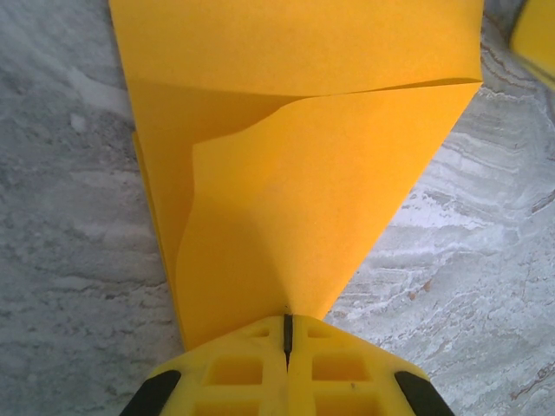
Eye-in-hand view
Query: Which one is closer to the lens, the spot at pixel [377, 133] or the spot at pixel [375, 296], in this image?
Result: the spot at pixel [377, 133]
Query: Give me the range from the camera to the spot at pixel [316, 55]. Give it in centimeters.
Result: 7.5 centimetres
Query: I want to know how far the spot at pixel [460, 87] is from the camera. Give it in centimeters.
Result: 9.9 centimetres
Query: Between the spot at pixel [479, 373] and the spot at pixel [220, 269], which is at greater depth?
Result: the spot at pixel [479, 373]
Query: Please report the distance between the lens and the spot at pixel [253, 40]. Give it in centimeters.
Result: 6.8 centimetres
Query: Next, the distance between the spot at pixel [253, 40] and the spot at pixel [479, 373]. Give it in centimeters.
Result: 17.6 centimetres
